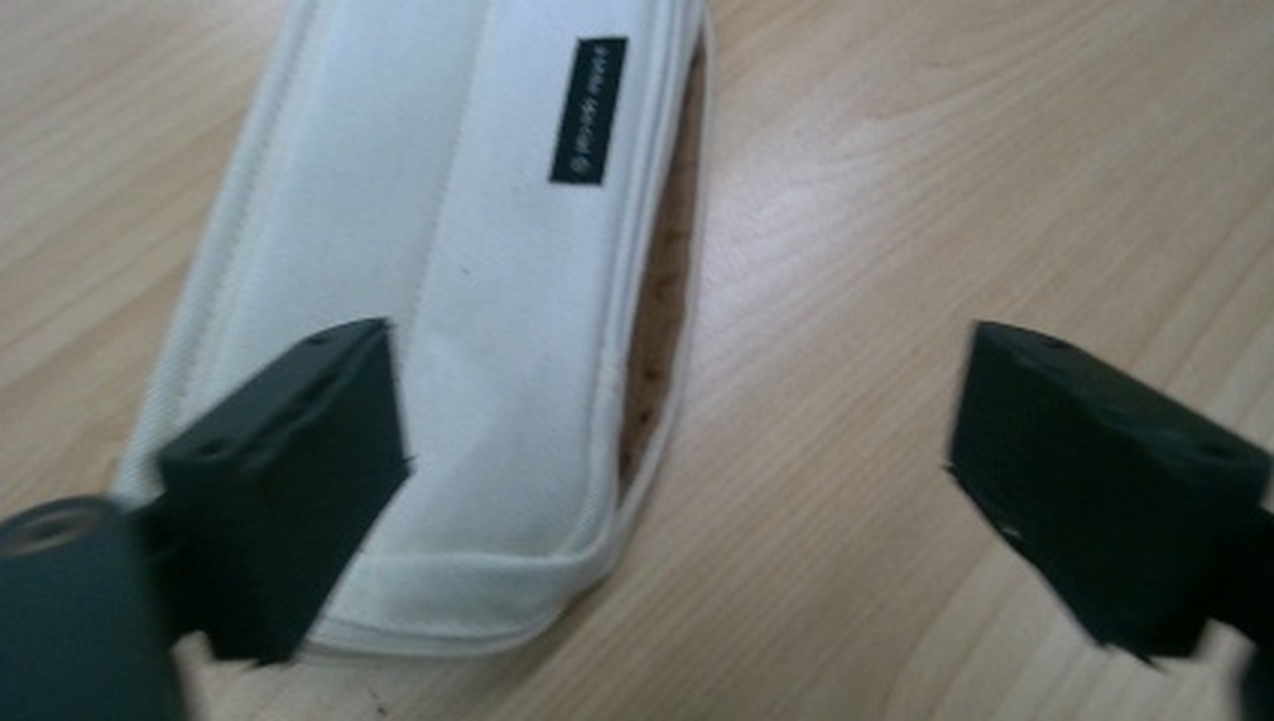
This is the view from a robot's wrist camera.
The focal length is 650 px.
Suppose the right side of the image were blacked out. Would the white pouch be hidden?
No
Which way should the camera pan to bring the white pouch to the centre of the view, left or right?
Left
